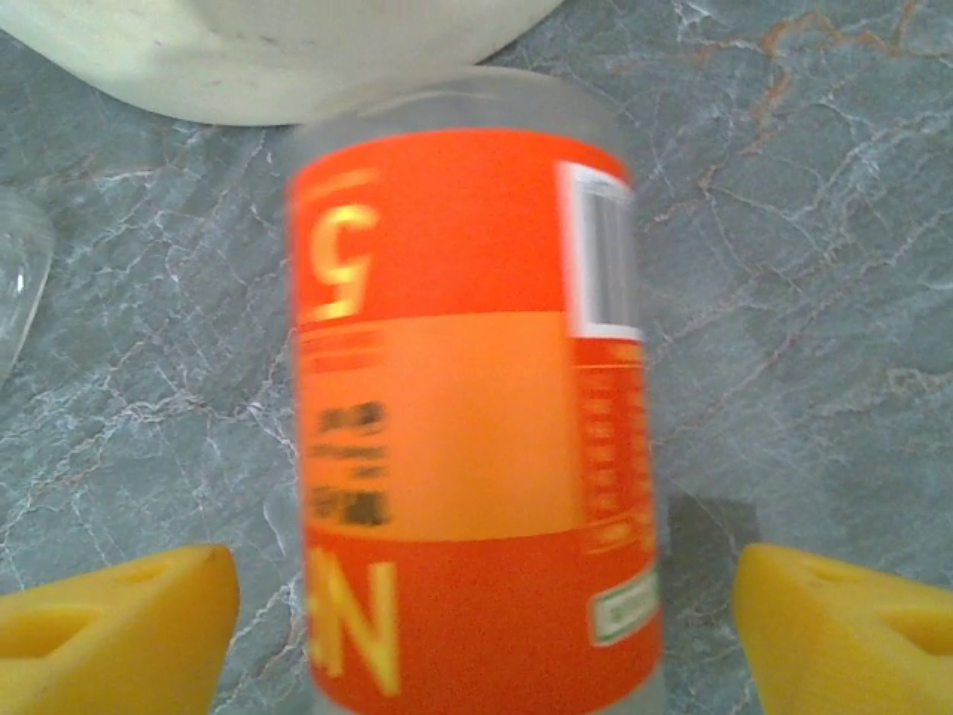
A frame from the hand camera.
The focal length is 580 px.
<question>Where does the orange-label bottle near 477,371 sit relative to the end effector, in its frame, along all three axes, in centimetres? Just the number. Positive means right and up and forward.</question>
<answer>-0.1, +3.7, -0.1</answer>
